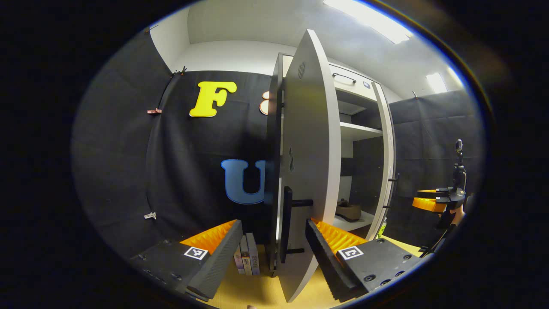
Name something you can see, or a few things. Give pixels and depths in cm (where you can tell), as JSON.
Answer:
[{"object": "brown shoe", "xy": [348, 210], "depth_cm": 48.0}, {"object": "wooden floor", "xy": [257, 291]}]

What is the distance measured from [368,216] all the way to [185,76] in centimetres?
153.8

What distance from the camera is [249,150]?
0.826m

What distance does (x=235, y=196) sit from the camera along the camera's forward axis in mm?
801

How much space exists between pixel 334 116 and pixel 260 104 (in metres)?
0.798

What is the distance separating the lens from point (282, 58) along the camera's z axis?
407 mm

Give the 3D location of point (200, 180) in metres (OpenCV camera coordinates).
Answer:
(-0.450, 0.161, 0.740)

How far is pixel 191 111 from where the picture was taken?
72.4cm

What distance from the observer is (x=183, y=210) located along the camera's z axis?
692 mm

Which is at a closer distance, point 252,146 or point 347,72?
point 347,72

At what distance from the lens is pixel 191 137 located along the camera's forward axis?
72.8 centimetres

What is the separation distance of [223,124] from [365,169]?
87.3 cm

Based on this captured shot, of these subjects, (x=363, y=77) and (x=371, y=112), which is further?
(x=371, y=112)

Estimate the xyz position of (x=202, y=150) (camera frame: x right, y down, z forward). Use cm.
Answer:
(-43.6, -4.7, 74.7)

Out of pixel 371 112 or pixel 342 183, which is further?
pixel 342 183

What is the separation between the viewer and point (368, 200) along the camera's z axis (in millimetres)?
555

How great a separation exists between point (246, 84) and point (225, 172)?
0.695 meters

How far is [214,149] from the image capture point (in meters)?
0.770
